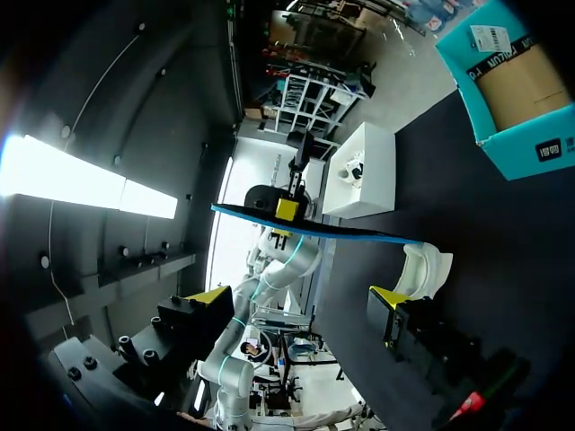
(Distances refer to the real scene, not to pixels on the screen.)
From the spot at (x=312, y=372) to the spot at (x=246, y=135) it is 231 in.
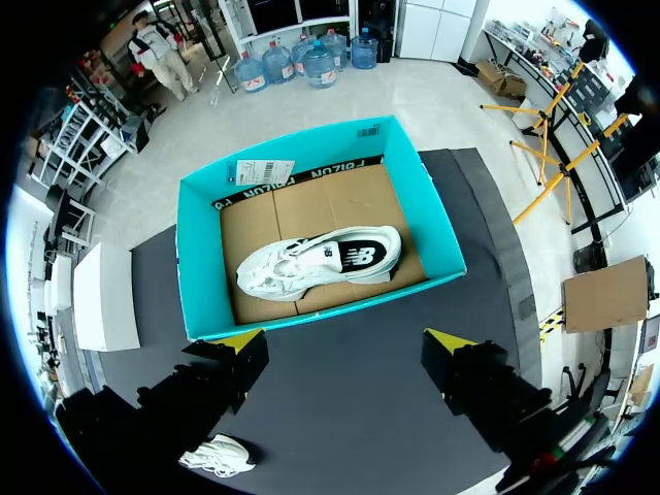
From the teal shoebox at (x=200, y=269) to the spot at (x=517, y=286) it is 26 in.
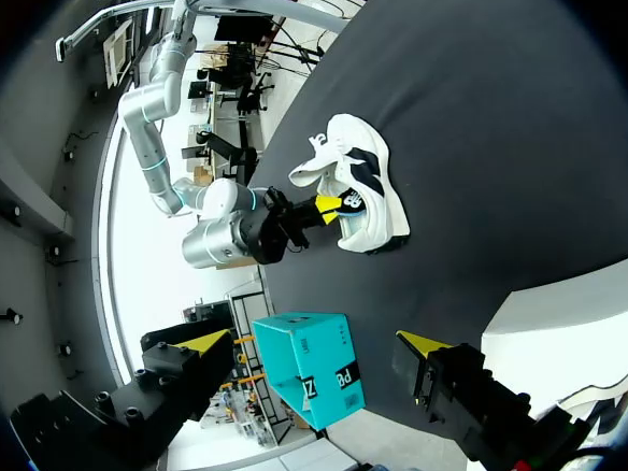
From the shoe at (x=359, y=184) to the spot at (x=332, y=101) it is 12 in.
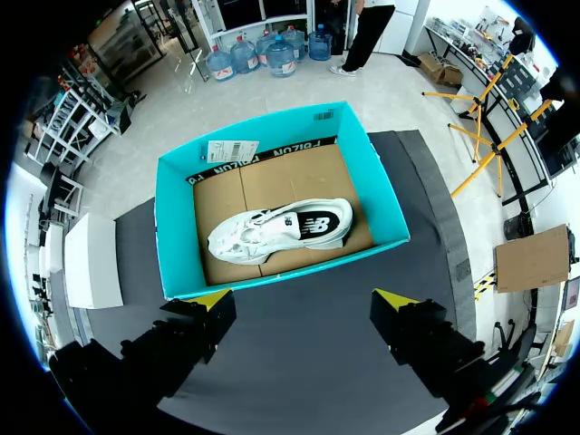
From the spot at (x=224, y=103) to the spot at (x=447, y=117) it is 94 in.
